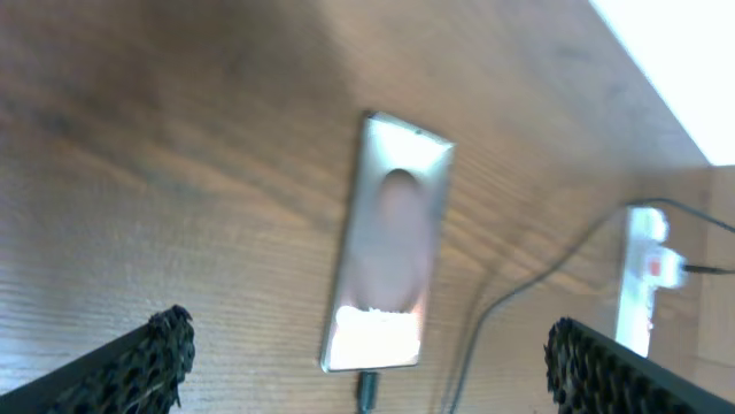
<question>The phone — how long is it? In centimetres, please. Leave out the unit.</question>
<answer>16.9</answer>
